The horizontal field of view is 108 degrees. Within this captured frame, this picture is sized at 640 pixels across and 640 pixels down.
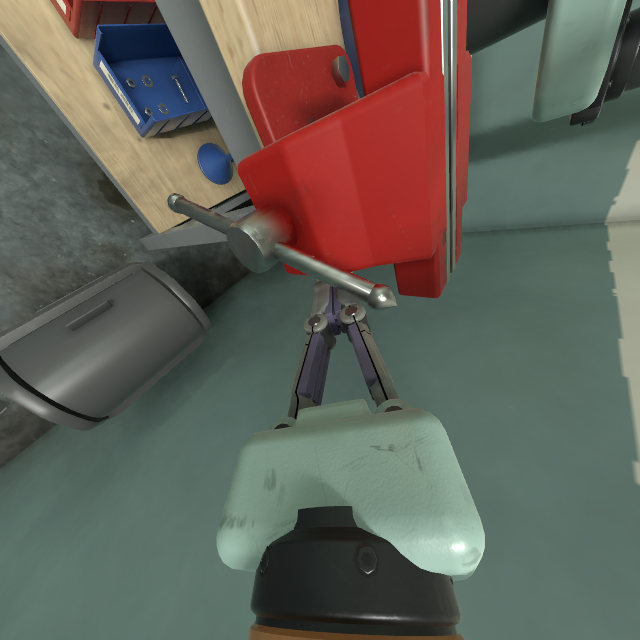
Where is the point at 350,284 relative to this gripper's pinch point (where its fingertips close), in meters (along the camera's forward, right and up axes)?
(-0.022, 0.005, 0.006)

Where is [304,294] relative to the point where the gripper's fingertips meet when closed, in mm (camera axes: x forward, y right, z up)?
(683, -64, 80)

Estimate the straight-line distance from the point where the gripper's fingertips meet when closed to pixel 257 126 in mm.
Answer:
142

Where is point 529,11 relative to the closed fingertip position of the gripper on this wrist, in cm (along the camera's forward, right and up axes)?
(5.5, 15.9, 23.7)

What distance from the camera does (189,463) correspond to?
0.460 m

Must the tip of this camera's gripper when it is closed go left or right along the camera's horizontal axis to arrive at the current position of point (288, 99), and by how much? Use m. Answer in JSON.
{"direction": "left", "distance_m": 0.032}

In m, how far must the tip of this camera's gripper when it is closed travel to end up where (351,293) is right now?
0.021

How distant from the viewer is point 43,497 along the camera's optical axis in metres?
0.528

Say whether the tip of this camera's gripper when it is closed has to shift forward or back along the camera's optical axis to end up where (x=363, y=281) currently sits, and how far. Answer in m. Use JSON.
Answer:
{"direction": "back", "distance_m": 0.023}

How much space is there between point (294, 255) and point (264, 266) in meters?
0.019

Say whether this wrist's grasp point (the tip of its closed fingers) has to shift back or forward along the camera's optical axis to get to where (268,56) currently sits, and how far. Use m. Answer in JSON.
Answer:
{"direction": "forward", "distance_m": 0.021}

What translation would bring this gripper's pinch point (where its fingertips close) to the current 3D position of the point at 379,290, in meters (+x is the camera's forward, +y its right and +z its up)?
(-0.028, 0.017, 0.003)

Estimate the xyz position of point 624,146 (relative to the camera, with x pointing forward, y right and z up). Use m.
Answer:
(0.474, 0.630, 0.359)

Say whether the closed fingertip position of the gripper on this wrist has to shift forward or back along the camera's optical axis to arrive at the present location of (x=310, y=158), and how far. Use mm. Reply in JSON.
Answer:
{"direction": "back", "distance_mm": 23}

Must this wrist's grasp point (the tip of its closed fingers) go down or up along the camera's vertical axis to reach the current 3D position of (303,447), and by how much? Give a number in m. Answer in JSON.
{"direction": "down", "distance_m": 0.041}

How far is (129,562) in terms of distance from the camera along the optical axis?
364mm

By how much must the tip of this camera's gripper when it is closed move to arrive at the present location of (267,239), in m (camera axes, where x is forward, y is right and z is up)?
(-0.011, -0.036, 0.031)

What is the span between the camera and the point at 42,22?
46.4cm

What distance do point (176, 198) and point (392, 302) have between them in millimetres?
153
